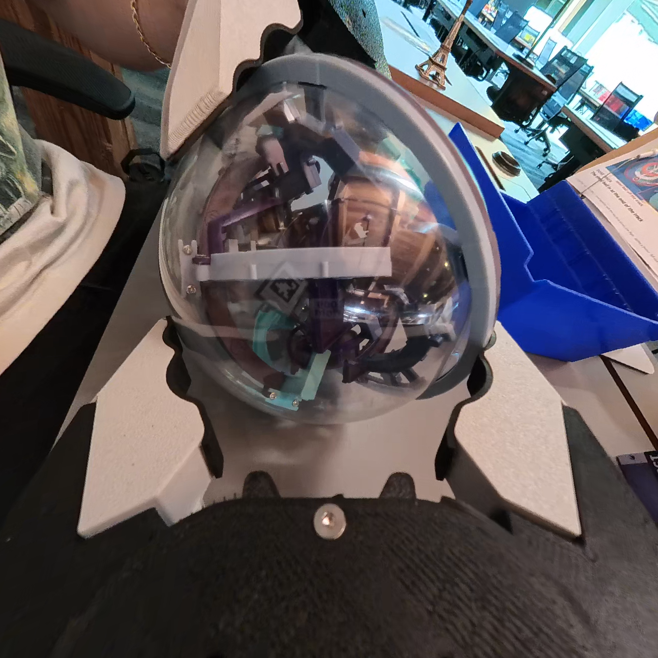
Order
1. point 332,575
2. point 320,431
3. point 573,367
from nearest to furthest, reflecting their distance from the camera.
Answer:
point 332,575 < point 320,431 < point 573,367

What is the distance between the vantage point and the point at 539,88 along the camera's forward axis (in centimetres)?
274.0

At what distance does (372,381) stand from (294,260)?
0.05 meters

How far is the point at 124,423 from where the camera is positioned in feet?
0.23

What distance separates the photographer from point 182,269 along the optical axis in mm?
101

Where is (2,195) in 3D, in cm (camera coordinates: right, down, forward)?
(-24.5, -10.0, 20.7)

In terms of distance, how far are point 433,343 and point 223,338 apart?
7.7cm

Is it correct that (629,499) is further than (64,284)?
No

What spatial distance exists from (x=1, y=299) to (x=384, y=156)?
0.952 feet

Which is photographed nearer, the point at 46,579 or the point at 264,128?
the point at 46,579

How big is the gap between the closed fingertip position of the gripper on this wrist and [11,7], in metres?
0.99

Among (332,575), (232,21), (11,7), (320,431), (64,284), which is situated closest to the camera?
(332,575)

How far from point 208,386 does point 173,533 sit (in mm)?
142

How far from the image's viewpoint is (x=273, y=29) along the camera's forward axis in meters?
0.10

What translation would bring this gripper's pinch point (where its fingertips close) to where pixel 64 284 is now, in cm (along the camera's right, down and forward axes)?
(-22.6, -2.4, 8.3)

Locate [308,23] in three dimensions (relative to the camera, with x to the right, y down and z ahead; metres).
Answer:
(-0.010, -0.148, 0.133)

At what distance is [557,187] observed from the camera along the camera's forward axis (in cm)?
42.7

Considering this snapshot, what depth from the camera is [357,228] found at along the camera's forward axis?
0.289 ft

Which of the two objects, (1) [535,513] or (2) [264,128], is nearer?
(1) [535,513]

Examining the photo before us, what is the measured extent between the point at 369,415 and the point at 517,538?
7.1 centimetres

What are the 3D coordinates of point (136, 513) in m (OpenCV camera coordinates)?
(-0.038, 0.036, 0.054)

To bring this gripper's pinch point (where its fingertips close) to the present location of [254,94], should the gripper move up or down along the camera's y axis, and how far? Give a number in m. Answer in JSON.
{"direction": "up", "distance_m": 0.066}

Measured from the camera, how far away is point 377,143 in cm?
8.5

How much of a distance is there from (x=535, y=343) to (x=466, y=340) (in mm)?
280

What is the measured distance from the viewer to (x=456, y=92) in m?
0.83

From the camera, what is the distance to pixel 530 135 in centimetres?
444.3

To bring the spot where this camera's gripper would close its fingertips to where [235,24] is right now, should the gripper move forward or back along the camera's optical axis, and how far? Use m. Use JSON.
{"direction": "back", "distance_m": 0.062}
